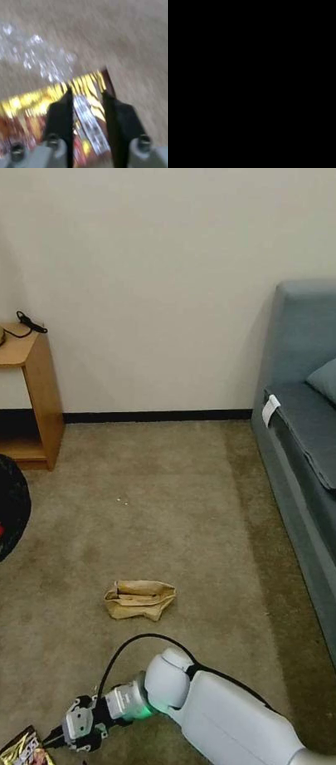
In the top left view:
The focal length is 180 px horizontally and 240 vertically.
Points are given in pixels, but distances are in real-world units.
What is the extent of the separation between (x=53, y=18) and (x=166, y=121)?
0.634ft

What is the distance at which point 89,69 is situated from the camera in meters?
0.243

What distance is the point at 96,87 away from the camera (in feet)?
0.741

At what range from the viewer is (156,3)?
0.358m

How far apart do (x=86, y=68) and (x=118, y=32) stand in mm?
85

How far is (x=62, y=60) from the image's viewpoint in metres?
0.240

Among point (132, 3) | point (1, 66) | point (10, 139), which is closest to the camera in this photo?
point (10, 139)

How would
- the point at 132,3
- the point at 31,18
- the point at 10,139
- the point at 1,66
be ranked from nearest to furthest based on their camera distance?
the point at 10,139 < the point at 1,66 < the point at 31,18 < the point at 132,3

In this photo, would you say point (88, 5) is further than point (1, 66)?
Yes

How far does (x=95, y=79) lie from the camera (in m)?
0.232

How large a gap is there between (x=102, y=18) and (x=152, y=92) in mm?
122

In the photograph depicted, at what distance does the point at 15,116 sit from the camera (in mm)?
181

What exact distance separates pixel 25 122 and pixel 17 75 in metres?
0.053

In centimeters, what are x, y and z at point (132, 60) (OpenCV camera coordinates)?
(7.2, -2.5, 26.9)

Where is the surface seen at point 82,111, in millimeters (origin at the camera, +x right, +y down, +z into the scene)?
(-2, 25, 206)

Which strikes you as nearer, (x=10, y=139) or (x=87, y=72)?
(x=10, y=139)

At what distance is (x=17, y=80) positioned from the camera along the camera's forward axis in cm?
21.0

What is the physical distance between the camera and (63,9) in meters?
0.291

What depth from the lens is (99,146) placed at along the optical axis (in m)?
0.191

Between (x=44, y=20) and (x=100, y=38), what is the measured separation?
86 millimetres

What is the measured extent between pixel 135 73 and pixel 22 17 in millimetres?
175

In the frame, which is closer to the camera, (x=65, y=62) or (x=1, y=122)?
(x=1, y=122)

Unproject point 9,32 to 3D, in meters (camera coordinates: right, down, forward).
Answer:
(-0.103, -0.053, 0.244)
